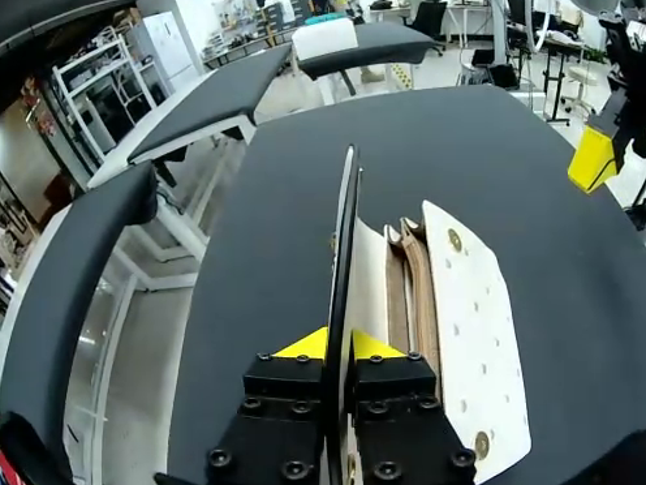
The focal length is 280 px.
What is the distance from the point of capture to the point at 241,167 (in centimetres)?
58.9

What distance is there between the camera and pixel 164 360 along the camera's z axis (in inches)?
48.11

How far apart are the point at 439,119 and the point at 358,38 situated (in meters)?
1.31

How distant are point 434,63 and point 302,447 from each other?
419.0 centimetres

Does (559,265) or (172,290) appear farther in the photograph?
(172,290)

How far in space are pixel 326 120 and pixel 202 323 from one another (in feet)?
1.72

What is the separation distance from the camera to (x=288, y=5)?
3.53 meters

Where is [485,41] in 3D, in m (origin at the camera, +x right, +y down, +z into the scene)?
(2.976, -3.753, 3.442)

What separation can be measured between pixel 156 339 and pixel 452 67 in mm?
4200

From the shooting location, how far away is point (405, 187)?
0.40m

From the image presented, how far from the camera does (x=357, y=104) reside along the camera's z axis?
64.8 centimetres

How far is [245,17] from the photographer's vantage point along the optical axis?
385.3 cm

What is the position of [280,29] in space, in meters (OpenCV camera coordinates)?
(-0.833, -3.841, 3.872)

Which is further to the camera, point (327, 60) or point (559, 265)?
point (327, 60)

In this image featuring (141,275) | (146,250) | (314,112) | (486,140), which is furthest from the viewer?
(146,250)

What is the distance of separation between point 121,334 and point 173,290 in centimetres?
54.7

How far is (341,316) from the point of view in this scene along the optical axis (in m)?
0.10

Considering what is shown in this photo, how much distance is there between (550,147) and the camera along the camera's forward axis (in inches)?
14.54

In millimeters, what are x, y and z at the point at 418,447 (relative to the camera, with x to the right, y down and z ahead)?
(23, 53, 53)

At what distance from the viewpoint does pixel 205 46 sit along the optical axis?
418.7 cm

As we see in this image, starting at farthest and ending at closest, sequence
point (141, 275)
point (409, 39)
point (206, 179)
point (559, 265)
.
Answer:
point (206, 179) > point (141, 275) > point (409, 39) > point (559, 265)

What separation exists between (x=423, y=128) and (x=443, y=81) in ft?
9.27
